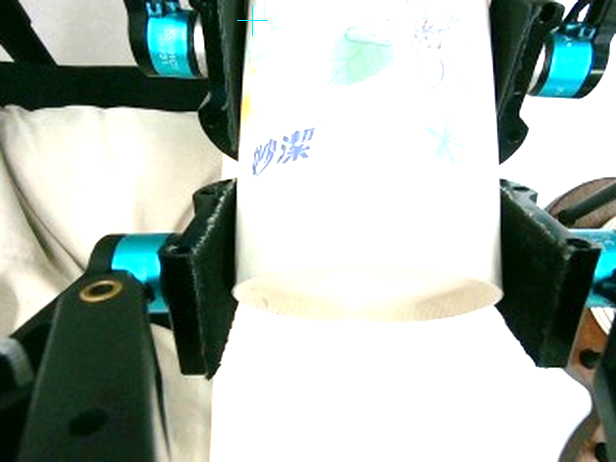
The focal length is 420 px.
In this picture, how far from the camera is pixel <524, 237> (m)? 0.077m
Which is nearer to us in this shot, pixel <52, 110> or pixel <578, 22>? pixel <578, 22>
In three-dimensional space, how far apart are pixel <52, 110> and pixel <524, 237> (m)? 0.398m
